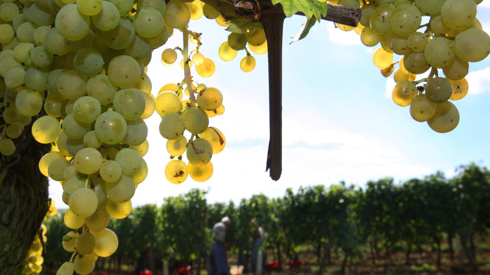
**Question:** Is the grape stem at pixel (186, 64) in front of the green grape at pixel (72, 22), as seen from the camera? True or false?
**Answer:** False.

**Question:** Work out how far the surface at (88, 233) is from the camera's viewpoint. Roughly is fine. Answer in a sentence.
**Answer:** I'd estimate 10 inches.

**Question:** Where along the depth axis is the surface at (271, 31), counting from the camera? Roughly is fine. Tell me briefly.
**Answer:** Estimated at 11 inches.

